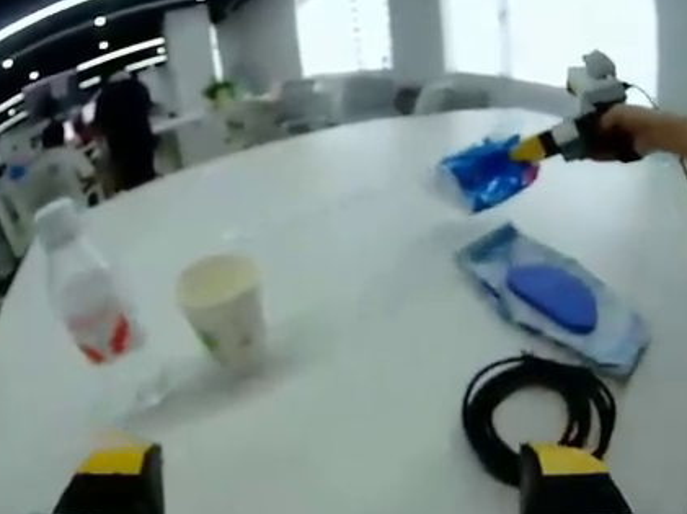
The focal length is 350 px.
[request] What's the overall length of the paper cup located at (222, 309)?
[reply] 3.6 in
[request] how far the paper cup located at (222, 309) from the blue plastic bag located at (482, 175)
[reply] 12.1 in
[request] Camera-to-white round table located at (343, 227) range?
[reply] 18.1 in
